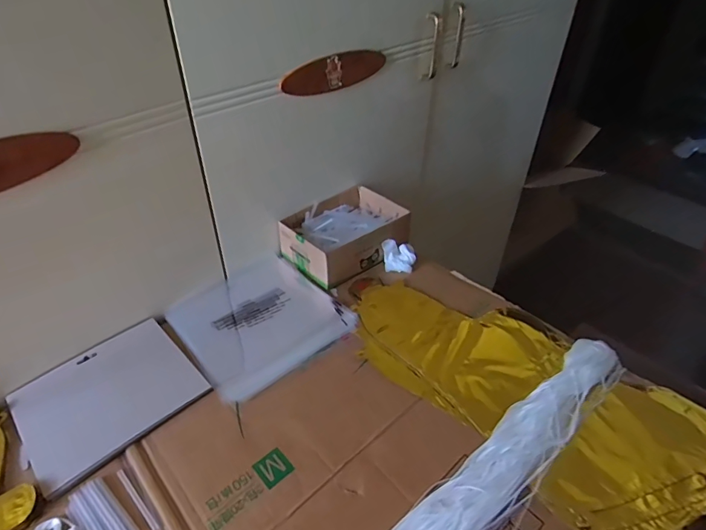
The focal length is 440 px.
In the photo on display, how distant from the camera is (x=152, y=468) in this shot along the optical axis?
1.505 feet

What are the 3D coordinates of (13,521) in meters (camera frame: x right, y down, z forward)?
(-0.327, 0.247, 0.404)

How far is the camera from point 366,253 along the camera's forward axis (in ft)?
2.328

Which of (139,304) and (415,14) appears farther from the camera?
(415,14)

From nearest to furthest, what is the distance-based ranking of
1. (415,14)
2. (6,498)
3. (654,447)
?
(6,498)
(654,447)
(415,14)

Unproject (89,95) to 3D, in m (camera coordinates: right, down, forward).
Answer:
(-0.402, -0.257, 0.646)

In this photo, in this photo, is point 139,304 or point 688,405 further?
point 139,304

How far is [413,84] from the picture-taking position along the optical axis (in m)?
0.810

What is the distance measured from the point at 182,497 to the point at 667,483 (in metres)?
0.504

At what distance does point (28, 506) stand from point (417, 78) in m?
0.814

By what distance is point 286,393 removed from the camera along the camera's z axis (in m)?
0.539

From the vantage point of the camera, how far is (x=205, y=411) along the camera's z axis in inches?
20.21

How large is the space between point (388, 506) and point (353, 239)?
0.365 metres

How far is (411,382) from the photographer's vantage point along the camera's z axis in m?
0.553

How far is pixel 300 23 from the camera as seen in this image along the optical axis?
861mm

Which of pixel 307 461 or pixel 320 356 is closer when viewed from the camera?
pixel 307 461

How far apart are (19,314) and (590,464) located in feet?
2.399

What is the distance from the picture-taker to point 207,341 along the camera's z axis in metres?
0.687

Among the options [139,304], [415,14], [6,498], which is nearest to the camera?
[6,498]

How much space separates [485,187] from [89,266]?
51.78 inches

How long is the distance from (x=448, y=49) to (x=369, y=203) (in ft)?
1.022

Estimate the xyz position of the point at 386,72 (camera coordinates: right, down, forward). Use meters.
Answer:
(0.059, -0.348, 0.808)

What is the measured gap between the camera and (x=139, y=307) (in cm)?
65.8
